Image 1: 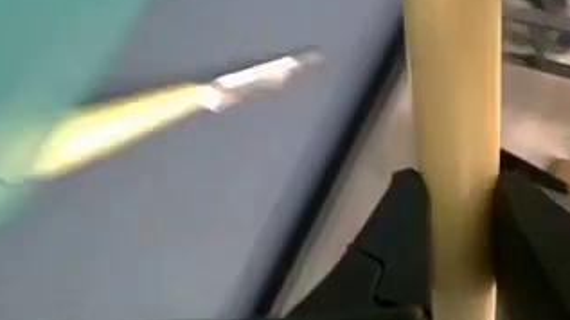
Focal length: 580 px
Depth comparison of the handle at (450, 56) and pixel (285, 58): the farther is pixel (285, 58).
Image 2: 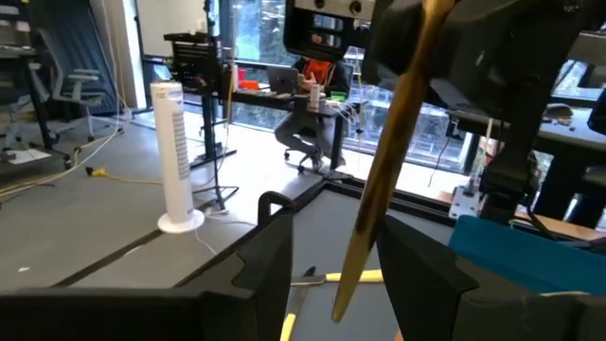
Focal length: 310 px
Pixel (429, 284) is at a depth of 70 mm.
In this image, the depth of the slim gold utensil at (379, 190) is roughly 94 mm.
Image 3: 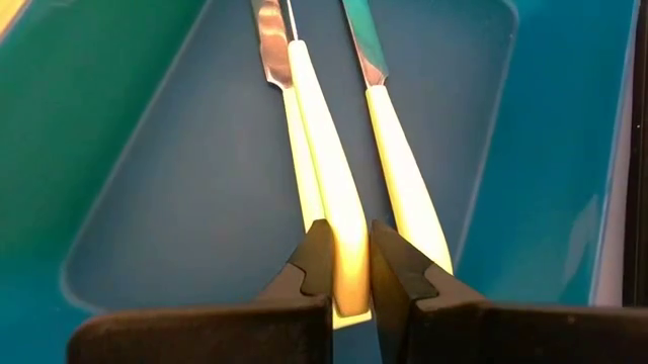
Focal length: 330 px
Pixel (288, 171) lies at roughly 158 mm from the camera.
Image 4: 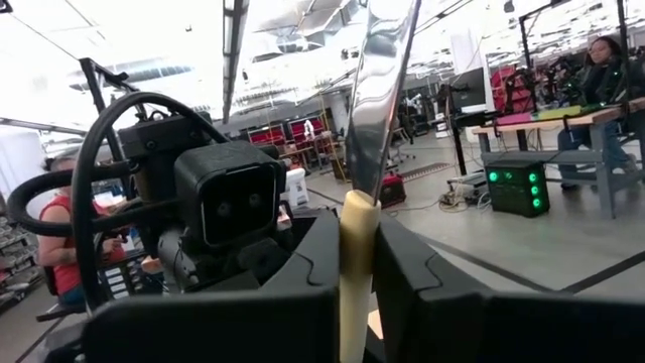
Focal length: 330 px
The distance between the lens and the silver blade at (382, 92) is 84 mm.
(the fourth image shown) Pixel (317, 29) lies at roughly 5749 mm from the camera.
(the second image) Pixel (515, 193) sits 541 mm from the camera.
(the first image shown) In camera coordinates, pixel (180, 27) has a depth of 254 mm.
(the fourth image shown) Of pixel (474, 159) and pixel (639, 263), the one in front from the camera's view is pixel (639, 263).
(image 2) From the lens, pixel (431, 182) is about 2945 mm away.
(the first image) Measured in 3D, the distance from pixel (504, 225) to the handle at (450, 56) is 34 mm.
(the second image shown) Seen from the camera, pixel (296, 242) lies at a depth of 540 mm.
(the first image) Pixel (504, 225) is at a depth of 85 mm.
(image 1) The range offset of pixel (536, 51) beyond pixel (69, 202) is 3413 mm.
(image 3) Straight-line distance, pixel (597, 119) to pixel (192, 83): 170 mm.
